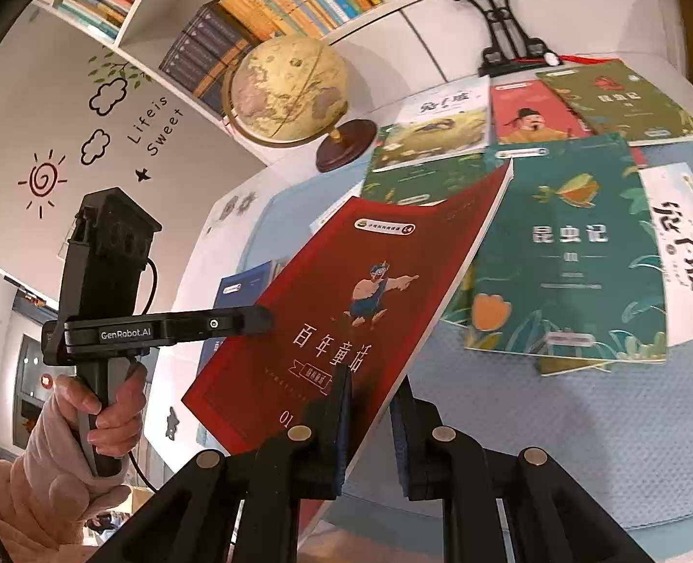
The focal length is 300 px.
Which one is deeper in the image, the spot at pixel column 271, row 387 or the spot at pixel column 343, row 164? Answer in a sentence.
Given the spot at pixel column 343, row 164 and the spot at pixel column 271, row 387, the farther one from the lens is the spot at pixel column 343, row 164.
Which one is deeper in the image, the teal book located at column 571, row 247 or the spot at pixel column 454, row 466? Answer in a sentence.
Given the spot at pixel column 454, row 466 and the teal book located at column 571, row 247, the farther one from the lens is the teal book located at column 571, row 247.
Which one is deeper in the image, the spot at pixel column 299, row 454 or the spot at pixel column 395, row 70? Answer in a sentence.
Given the spot at pixel column 395, row 70 and the spot at pixel column 299, row 454, the farther one from the lens is the spot at pixel column 395, row 70.
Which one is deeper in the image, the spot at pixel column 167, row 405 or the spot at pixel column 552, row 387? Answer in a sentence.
Given the spot at pixel column 552, row 387 and the spot at pixel column 167, row 405, the farther one from the lens is the spot at pixel column 167, row 405.
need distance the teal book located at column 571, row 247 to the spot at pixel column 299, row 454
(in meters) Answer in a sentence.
The vector from the teal book located at column 571, row 247 to the spot at pixel column 299, row 454 has a length of 0.243 metres.
